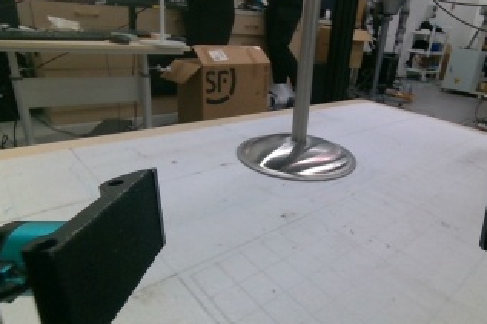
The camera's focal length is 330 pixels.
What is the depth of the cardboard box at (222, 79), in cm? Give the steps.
Actual size ≈ 57.8 cm
Edges: (178, 85), (270, 74)
Size in pixels = √((270 − 178)² + (85 − 74)²) = 93 px
Depth = focal length × actual size ÷ size in pixels = 330 × 57.8 ÷ 93 = 205.1 cm
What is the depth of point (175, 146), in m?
0.42
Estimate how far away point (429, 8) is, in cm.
505.2
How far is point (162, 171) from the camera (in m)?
0.35
